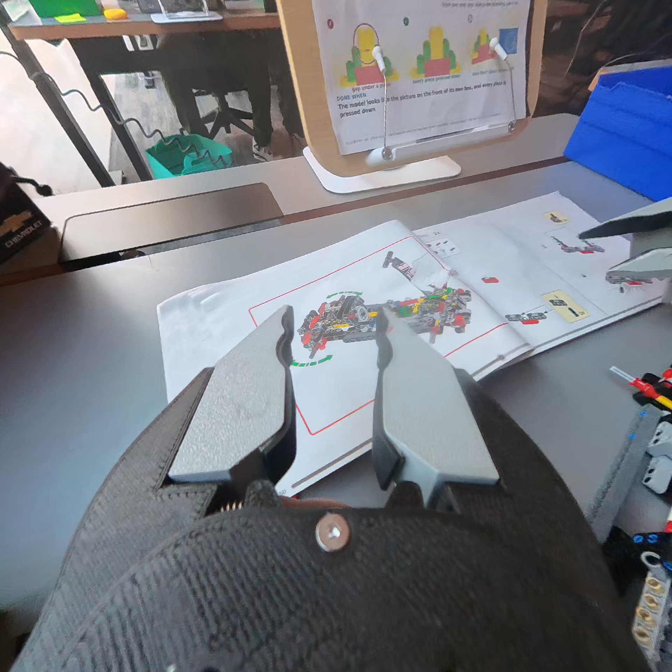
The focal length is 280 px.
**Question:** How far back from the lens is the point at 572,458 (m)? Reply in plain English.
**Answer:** The point at 572,458 has a depth from the camera of 0.20 metres.

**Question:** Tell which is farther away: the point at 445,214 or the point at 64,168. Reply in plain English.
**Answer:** In this photo, of the point at 445,214 and the point at 64,168, the more distant one is the point at 64,168.

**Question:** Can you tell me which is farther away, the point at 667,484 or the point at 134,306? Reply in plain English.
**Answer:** Seen from the camera, of the point at 667,484 and the point at 134,306 the further one is the point at 134,306.

